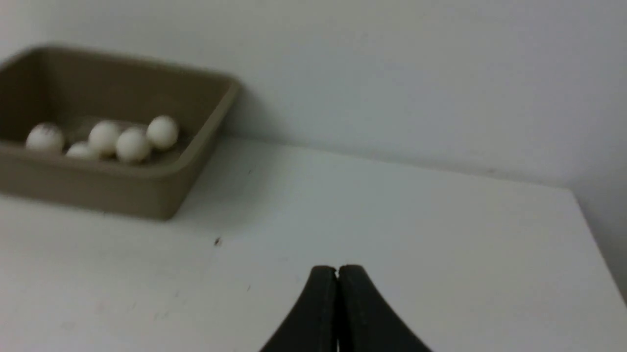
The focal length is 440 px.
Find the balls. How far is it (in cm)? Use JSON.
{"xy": [132, 144], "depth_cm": 57.3}
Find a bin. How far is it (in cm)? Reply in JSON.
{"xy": [122, 193], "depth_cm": 48.1}
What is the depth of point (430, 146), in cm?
64.3
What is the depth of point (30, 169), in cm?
47.2
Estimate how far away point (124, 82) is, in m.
0.62
